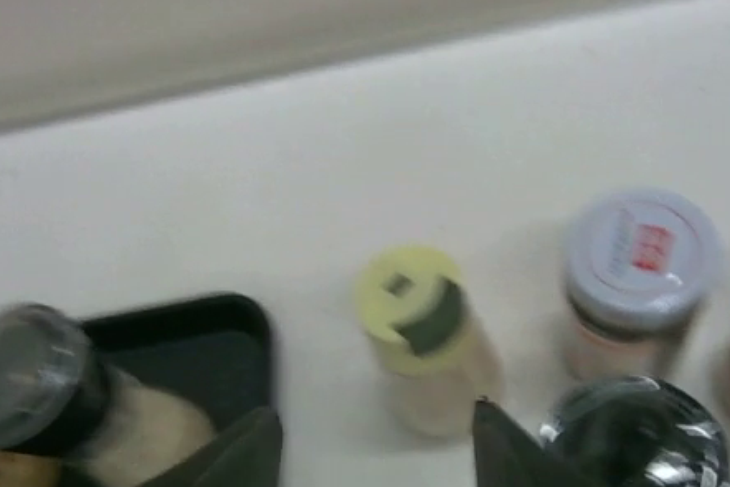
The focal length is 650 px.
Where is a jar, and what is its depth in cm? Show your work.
Pixel: (433, 347)
Endpoints: (378, 361), (478, 321)
Size in the image = sqrt((478 - 378)^2 + (361 - 321)^2) = 108 px
Real size ≈ 4.6 cm
Depth = focal length * real size / size in the image = 650 * 4.6 / 108 = 27.7 cm
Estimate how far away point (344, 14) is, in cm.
48.0
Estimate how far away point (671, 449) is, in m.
0.210
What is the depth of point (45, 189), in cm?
50.3
